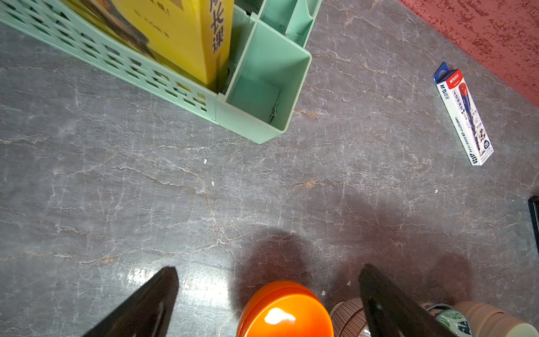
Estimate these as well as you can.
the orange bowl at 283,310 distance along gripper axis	3 inches
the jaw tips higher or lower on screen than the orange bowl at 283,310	higher
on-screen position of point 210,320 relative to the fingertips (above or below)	below
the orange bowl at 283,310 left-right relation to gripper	right
